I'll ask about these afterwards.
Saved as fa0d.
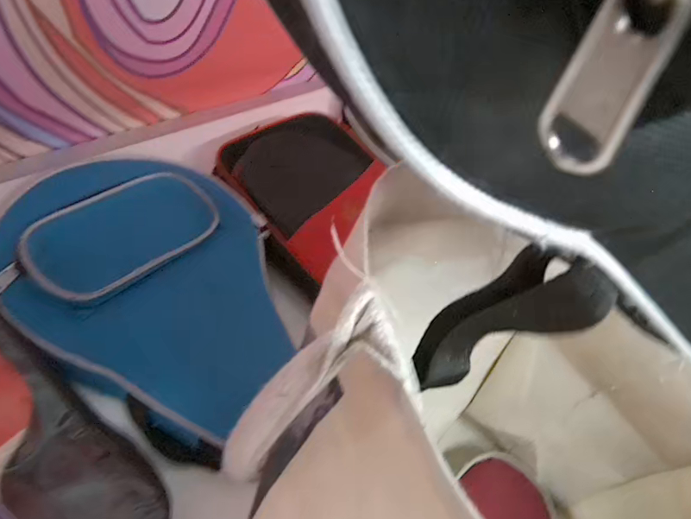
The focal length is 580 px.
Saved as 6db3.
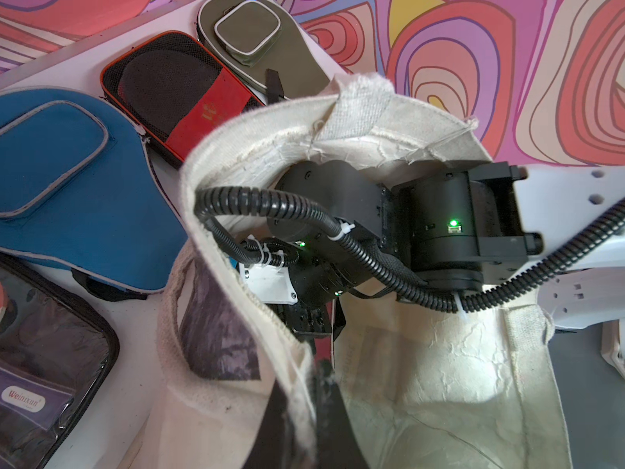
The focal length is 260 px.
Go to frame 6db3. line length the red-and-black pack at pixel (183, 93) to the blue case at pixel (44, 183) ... 0.207m
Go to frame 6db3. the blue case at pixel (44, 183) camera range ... 0.275m
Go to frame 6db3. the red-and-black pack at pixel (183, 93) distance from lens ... 0.380m
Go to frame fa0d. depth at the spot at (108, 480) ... 0.395m
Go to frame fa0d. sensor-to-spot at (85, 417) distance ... 0.418m
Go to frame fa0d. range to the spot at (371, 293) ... 0.194m
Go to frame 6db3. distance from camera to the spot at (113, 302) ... 0.298m
